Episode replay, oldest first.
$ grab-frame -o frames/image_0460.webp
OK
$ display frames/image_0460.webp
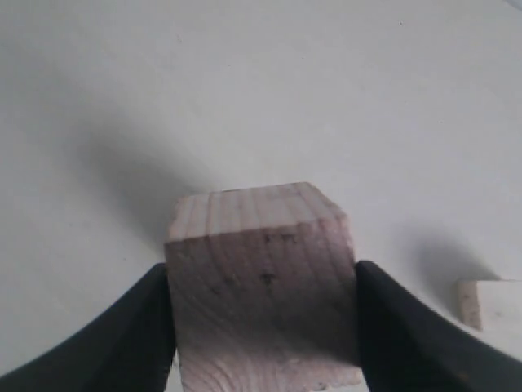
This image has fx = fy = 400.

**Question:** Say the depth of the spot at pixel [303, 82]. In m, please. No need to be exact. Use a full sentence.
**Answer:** Measured from the camera, the spot at pixel [303, 82] is 0.41 meters away.

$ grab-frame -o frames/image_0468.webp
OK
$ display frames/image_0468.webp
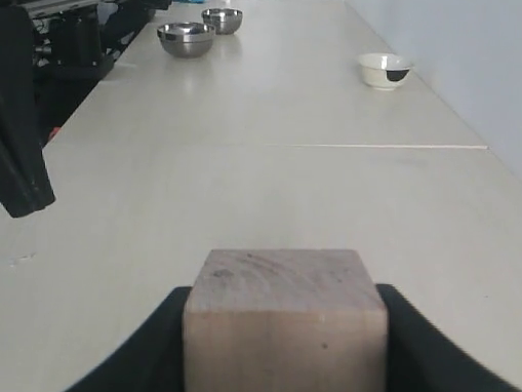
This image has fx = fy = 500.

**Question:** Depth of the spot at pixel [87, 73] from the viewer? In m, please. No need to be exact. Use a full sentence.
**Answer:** The spot at pixel [87, 73] lies at roughly 1.10 meters from the camera.

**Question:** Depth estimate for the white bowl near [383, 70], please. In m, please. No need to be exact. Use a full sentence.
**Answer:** The depth at the white bowl near [383, 70] is 1.04 meters.

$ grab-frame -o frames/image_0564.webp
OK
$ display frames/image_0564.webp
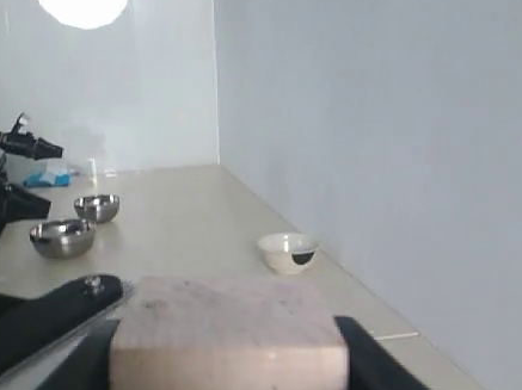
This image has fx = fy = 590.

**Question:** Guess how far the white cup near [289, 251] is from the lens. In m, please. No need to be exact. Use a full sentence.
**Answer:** By my estimate, the white cup near [289, 251] is 1.15 meters from the camera.

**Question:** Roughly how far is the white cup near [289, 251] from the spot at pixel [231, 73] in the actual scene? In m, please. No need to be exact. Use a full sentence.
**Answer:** The straight-line distance between the white cup near [289, 251] and the spot at pixel [231, 73] is 0.91 meters.

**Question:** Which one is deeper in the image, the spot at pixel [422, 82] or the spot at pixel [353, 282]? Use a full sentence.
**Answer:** Ranking the spot at pixel [353, 282] and the spot at pixel [422, 82] by depth, the farther comes out as the spot at pixel [353, 282].

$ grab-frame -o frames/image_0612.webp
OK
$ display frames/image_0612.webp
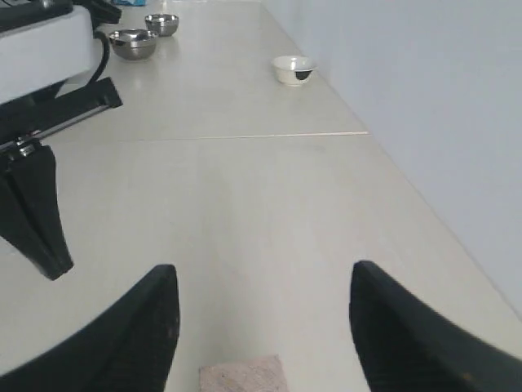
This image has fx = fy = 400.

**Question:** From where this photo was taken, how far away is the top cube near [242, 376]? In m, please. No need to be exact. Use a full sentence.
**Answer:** The distance from the camera to the top cube near [242, 376] is 0.19 meters.

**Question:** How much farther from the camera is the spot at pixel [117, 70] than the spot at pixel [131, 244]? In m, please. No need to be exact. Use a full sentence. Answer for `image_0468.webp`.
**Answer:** Taking the spot at pixel [131, 244] as the reference, the spot at pixel [117, 70] is farther away by 0.55 meters.

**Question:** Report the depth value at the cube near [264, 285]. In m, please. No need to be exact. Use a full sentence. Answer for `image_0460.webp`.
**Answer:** The picture puts the cube near [264, 285] at a depth of 0.10 meters.

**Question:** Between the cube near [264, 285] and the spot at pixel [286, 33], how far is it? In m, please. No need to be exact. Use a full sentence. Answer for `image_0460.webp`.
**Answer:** Measured in 3D, the distance from the spot at pixel [286, 33] to the cube near [264, 285] is 0.37 meters.

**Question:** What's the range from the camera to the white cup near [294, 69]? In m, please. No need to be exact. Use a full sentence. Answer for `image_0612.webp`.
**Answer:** The range from the camera to the white cup near [294, 69] is 1.12 meters.

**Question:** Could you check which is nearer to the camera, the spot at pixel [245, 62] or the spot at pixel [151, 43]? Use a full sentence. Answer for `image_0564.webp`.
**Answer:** Between the spot at pixel [245, 62] and the spot at pixel [151, 43], the one closer to the camera is the spot at pixel [245, 62].

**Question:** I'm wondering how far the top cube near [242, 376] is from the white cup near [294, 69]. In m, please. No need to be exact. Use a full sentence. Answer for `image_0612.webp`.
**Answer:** The segment joining the white cup near [294, 69] and the top cube near [242, 376] has a length of 1.02 meters.

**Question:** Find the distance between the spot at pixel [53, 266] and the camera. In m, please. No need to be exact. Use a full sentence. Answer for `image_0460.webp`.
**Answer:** Along the camera's viewing axis, the spot at pixel [53, 266] is 0.41 meters out.

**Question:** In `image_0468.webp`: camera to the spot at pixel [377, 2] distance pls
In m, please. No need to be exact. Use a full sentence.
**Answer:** From the lens, the spot at pixel [377, 2] is about 1.49 meters away.

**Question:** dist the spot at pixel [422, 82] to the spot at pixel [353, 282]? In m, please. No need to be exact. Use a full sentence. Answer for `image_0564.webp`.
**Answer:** The spot at pixel [353, 282] lies at a distance from the spot at pixel [422, 82] of about 0.40 meters.

